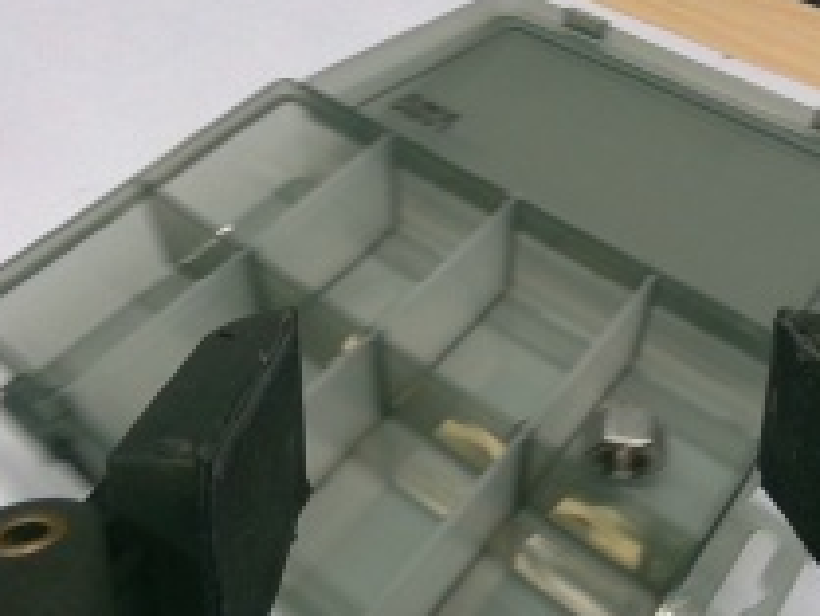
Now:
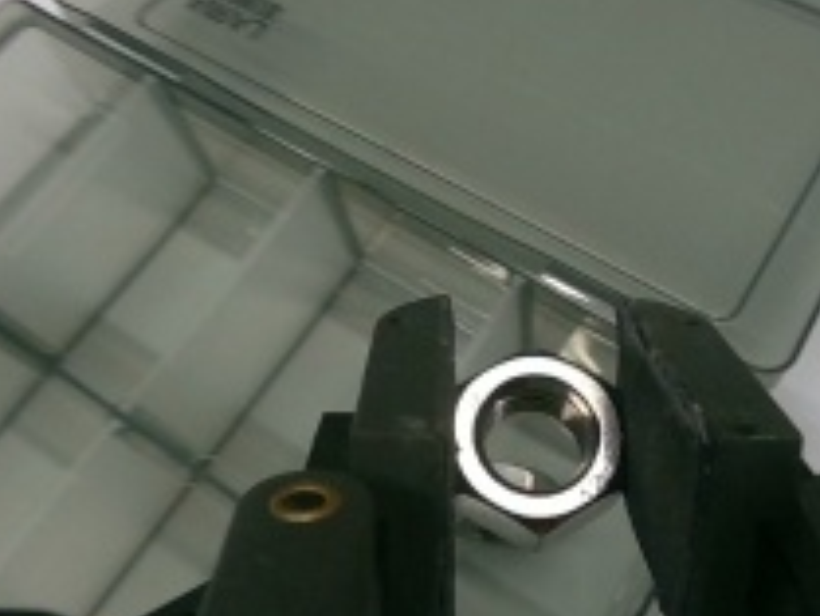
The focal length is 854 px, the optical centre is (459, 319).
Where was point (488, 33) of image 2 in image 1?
[602, 152]
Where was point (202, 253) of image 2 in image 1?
[384, 273]
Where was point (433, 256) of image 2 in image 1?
[564, 292]
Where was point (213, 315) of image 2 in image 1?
[435, 282]
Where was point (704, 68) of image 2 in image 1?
[757, 190]
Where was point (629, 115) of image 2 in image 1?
[704, 214]
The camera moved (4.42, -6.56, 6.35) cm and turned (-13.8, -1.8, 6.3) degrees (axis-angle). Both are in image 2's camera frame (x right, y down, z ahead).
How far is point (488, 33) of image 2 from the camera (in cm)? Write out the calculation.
Same point in image 1: (602, 152)
Lens distortion: small
Without the rotation = (602, 152) rotated by (13.8, 1.8, -6.3) degrees = (610, -96)
Disparity in y = -96 − 33 = -129 px
Pixels from centre = -96 − 319 = -415 px
Depth = (focal length × move down − pixels from centre × move ahead) / disparity = (854 × (-6.56) − (-415) × 6.35) / (-129) = (-5602.24 − (-2635.25)) / (-129) = -2966.99 / (-129) = 23.0 cm
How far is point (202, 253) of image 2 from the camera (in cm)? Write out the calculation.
Same point in image 1: (384, 273)
Lens distortion: small
Without the rotation = (384, 273) rotated by (13.8, 1.8, -6.3) degrees = (392, 68)
Disparity in x = 392 − 202 = 190 px
Pixels from centre = 392 − 459 = -67 px
Depth = (focal length × move right − pixels from centre × move ahead) / disparity = (854 × 4.42 − (-67) × 6.35) / 190 = (3774.68 − (-425.45)) / 190 = 4200.13 / 190 = 22.1 cm
